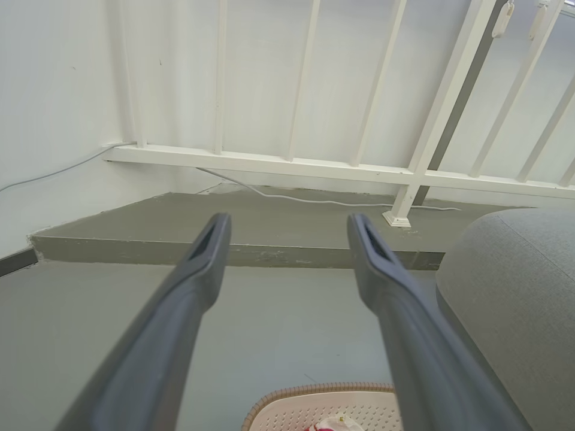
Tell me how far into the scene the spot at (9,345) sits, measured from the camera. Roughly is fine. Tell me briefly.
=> Seen from the camera, the spot at (9,345) lies at a depth of 20 in.
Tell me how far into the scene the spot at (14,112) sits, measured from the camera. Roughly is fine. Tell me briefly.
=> Seen from the camera, the spot at (14,112) lies at a depth of 20 in.
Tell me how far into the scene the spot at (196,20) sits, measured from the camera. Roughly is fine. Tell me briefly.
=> Seen from the camera, the spot at (196,20) lies at a depth of 28 in.
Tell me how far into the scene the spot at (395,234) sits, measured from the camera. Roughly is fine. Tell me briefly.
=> Seen from the camera, the spot at (395,234) lies at a depth of 35 in.
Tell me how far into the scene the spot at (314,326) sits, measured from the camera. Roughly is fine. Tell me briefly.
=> Seen from the camera, the spot at (314,326) lies at a depth of 26 in.
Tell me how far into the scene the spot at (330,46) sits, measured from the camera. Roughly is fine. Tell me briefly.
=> Seen from the camera, the spot at (330,46) lies at a depth of 32 in.
